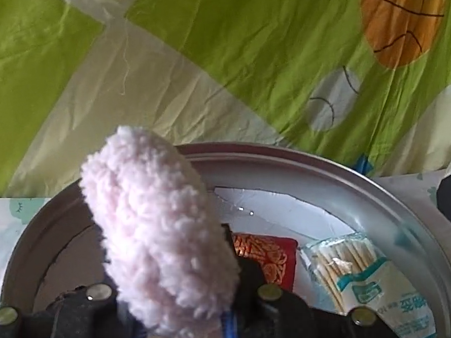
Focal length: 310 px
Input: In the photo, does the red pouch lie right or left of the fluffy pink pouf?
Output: right
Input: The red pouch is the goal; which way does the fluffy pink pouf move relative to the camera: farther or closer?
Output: farther
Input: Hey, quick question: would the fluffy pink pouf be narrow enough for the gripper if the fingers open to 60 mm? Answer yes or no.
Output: yes
